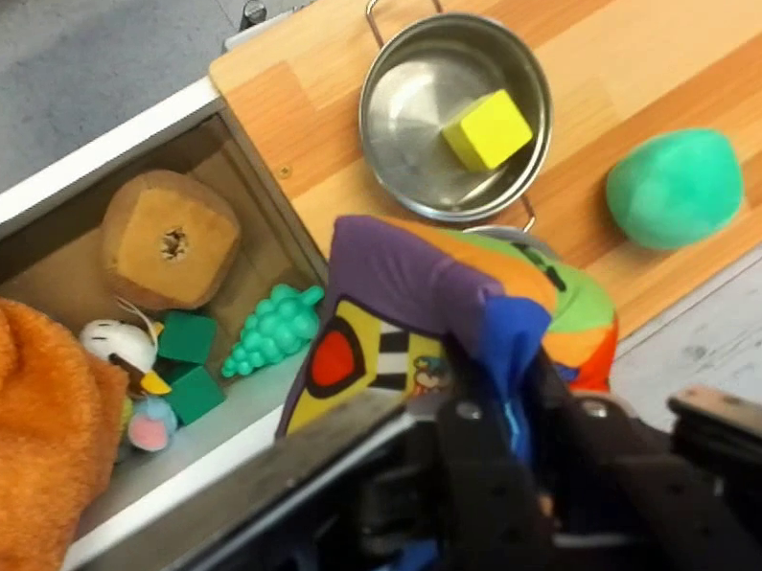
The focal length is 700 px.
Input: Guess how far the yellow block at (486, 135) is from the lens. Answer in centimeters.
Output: Approximately 34.6 centimeters.
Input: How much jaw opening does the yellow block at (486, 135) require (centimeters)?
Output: It measures about 3.7 centimeters.
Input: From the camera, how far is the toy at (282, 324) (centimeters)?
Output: Roughly 41.2 centimeters from the viewpoint.
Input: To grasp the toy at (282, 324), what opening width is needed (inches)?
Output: It's about 1.4 inches across.
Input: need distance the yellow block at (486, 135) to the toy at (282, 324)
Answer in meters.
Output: roughly 0.159 meters
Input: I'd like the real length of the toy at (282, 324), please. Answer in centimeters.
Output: Best guess, 7.3 centimeters.
